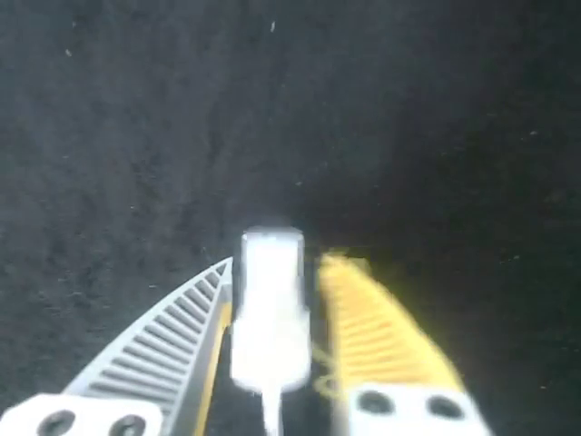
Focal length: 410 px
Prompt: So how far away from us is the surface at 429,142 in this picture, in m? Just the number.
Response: 0.122

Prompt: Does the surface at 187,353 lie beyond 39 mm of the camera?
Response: Yes.

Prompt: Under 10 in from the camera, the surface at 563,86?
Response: Yes.

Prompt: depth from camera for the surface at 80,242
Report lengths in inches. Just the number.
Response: 5.5

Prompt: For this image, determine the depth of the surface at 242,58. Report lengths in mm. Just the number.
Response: 120

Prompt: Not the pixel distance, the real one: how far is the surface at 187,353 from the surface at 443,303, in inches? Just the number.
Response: 3.4

